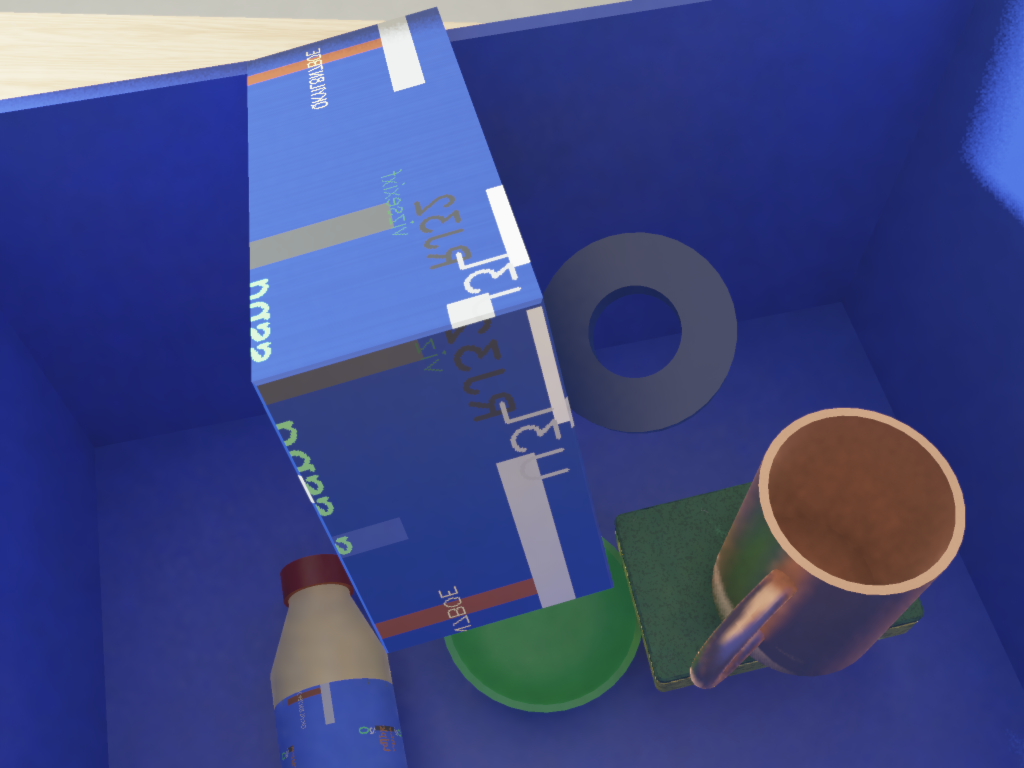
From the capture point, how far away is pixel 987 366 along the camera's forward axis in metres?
0.461

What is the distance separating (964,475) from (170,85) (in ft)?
1.207

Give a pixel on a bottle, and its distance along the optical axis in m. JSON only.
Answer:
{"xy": [331, 676], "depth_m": 0.436}

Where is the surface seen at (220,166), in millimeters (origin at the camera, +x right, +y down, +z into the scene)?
(-106, -79, 403)

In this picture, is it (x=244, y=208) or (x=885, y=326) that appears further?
(x=885, y=326)

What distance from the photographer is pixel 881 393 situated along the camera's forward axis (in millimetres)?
560

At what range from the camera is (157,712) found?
1.564 ft

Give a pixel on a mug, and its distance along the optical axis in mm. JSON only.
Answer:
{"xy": [845, 525], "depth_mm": 434}

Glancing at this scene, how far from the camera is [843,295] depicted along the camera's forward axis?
0.584 meters

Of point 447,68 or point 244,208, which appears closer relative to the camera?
point 447,68

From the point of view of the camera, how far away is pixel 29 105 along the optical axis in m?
0.362

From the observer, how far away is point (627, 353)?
1.875 ft

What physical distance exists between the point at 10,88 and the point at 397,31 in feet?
1.341

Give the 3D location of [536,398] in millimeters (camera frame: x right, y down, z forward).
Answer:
(6, 3, 261)

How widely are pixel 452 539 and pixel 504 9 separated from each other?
1822 mm

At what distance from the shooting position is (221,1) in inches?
77.75

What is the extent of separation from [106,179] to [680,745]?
321mm

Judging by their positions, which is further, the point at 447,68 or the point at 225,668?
the point at 225,668

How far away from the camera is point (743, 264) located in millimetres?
537
